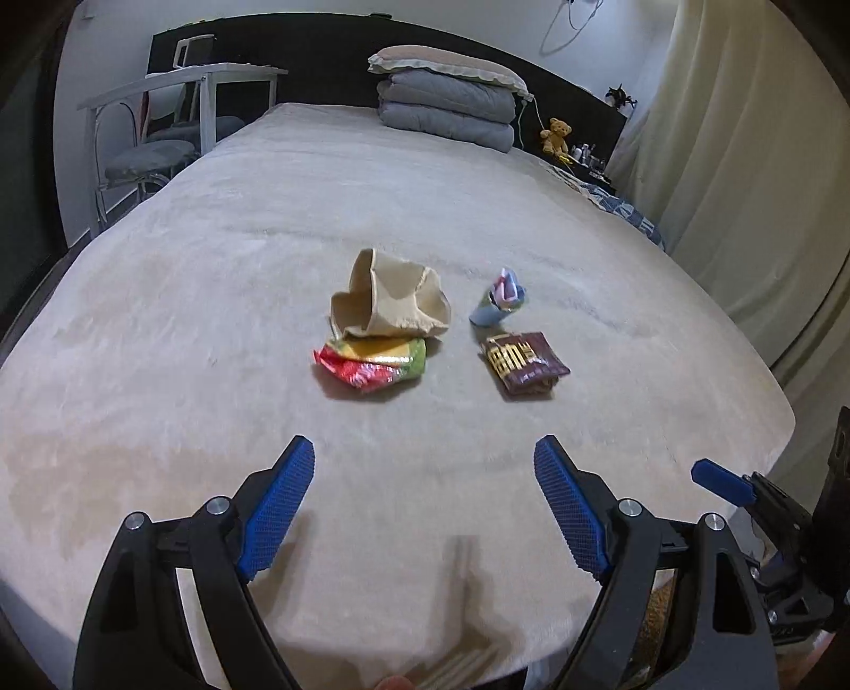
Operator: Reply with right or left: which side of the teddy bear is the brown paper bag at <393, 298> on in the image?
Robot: Left.
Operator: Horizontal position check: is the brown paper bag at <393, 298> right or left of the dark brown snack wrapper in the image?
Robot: Left.
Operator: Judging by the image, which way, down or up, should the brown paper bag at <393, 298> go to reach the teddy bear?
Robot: Up.
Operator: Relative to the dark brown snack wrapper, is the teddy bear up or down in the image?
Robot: Up.
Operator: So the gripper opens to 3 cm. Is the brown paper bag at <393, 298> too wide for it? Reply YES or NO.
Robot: YES.
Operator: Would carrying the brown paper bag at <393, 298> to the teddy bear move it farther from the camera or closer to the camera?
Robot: Farther.
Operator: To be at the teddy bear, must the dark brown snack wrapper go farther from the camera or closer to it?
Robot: Farther.
